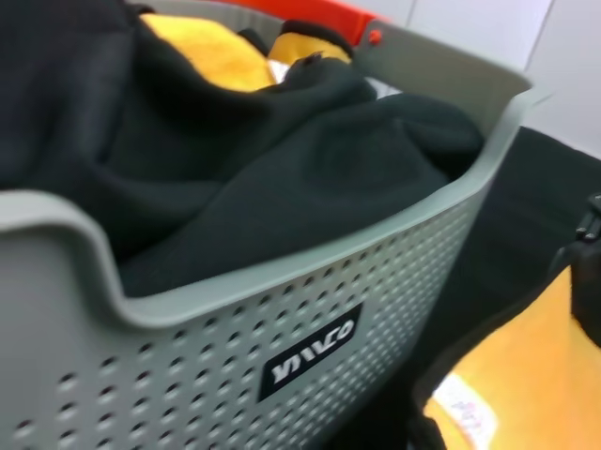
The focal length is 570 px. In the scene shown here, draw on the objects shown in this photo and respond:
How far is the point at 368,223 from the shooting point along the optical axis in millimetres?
190

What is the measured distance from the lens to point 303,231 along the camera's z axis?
0.569ft

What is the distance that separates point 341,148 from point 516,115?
0.09 meters

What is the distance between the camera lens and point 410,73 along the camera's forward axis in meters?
0.35

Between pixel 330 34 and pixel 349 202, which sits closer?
pixel 349 202

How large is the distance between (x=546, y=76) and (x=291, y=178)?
806mm

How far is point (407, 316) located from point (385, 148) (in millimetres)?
91

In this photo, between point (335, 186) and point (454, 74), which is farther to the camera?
point (454, 74)

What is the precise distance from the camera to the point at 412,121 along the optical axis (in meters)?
0.23

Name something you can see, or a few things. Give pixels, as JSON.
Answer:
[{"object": "storage box", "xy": [283, 310]}, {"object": "dark charcoal cloth", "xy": [236, 159]}]

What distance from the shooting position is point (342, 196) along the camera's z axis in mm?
189

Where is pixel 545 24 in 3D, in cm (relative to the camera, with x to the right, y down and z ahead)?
(36.5, -29.6, 84.2)

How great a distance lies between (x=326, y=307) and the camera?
0.19 metres

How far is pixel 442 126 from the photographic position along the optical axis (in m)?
0.24

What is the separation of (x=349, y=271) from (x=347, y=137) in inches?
1.95

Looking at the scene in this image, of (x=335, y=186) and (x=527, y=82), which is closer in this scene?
(x=335, y=186)

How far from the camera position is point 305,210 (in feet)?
0.58

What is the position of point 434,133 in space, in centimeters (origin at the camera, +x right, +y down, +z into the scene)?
(5.6, -3.8, 23.1)
